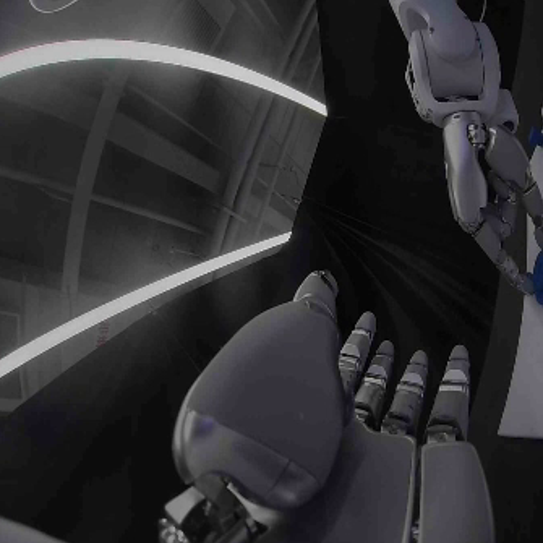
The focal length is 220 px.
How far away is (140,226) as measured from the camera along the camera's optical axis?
204.0 cm

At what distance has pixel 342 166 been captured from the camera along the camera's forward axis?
137.1cm

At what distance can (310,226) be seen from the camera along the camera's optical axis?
1389mm

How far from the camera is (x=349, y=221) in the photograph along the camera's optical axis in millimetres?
1252

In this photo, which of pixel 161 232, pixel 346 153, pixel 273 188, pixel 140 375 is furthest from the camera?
pixel 273 188

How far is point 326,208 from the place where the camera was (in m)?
1.38

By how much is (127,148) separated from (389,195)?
6.836 feet

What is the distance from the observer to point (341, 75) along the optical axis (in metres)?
1.25

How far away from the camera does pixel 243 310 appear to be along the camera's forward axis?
93.8cm

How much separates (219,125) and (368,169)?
1778 mm

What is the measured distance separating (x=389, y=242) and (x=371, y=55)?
3.127ft

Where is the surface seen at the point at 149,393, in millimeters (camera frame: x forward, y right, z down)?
(629, -411, 314)

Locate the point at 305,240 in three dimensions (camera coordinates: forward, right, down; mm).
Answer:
(1342, 208, -154)

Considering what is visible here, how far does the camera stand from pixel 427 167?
3.178 ft

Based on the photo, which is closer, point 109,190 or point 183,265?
point 109,190

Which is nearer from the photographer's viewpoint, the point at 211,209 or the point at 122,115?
the point at 122,115

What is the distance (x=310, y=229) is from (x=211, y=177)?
56.55 inches

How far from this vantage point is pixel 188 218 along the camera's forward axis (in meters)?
2.37

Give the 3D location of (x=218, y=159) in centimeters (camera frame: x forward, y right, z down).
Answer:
(238.4, -63.2, -102.5)

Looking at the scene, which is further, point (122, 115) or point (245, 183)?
point (245, 183)

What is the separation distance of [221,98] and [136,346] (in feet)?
7.44

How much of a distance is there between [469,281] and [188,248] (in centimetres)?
257.1

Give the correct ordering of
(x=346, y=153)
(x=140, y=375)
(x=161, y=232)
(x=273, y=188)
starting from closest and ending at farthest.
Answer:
(x=140, y=375)
(x=346, y=153)
(x=161, y=232)
(x=273, y=188)
